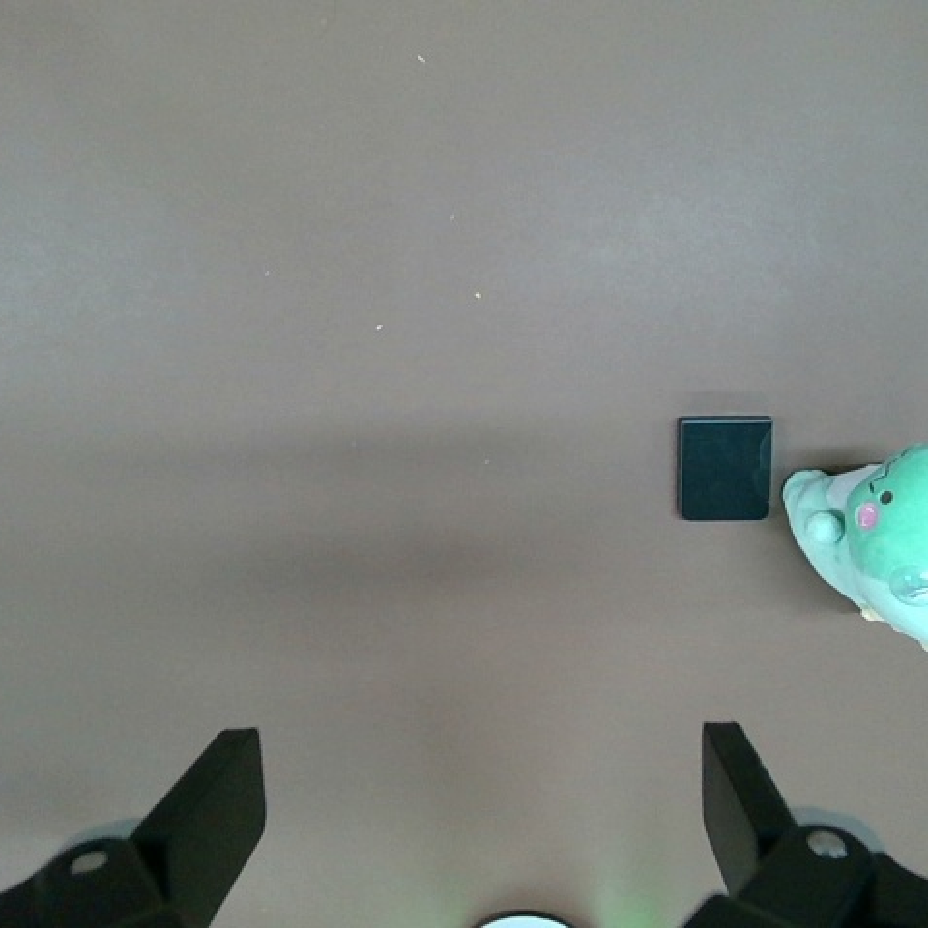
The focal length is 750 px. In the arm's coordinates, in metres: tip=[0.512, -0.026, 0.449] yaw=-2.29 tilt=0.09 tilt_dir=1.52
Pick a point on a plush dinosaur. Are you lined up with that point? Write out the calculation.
Plush dinosaur: pixel (915, 540)
Where the gripper would land: (555, 444)
Offset right in the image ≈ 0.217 m
Offset up in the image ≈ -0.034 m
Image right, in the arm's axes = (cos(yaw), sin(yaw)) = (cos(-2.29), sin(-2.29)) = (-0.659, -0.752)
Image up, in the arm's axes = (-sin(yaw), cos(yaw)) = (0.752, -0.659)
Move = offset right · image right + offset up · image up = 0.217 · (-0.659, -0.752) + (-0.034) · (0.752, -0.659) = (-0.169, -0.141) m
Goal = tip + move = (0.512, -0.026) + (-0.169, -0.141) = (0.343, -0.167) m
Distance to move = √((-0.169)² + (-0.141)²) = 0.220 m
Lined up (within 0.02 m)? 0.220 ≥ 0.02, so no
